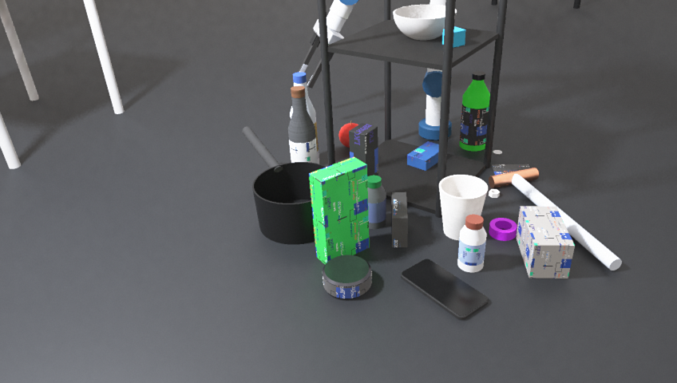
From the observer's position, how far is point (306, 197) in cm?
120.6

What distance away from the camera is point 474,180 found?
1.059 meters

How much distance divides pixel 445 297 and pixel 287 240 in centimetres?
33.0

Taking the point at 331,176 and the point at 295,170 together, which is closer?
the point at 331,176

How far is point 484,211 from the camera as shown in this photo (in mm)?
1141

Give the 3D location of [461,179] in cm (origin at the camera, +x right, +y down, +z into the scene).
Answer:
(24.1, -2.4, 106.9)

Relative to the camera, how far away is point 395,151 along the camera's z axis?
1.376 meters

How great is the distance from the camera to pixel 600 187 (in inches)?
47.09

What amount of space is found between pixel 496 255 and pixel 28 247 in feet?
3.034

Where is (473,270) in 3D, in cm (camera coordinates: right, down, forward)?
(24.0, 13.9, 97.2)

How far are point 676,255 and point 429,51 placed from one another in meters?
0.582

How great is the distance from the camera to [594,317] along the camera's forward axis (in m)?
0.866

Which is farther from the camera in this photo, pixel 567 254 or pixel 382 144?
pixel 382 144

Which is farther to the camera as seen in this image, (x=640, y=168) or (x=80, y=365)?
(x=640, y=168)

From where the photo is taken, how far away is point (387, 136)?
1429 mm

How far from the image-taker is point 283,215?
1.039 metres

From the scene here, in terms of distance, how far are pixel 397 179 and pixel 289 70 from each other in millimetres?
907
